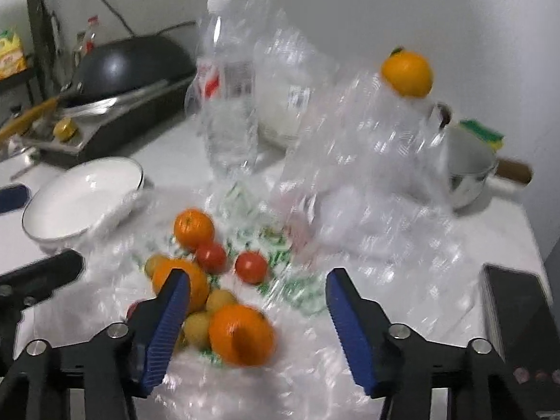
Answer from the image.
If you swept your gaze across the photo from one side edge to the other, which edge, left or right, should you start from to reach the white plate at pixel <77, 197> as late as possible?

right

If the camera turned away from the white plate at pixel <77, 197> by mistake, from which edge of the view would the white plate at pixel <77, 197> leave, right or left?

left

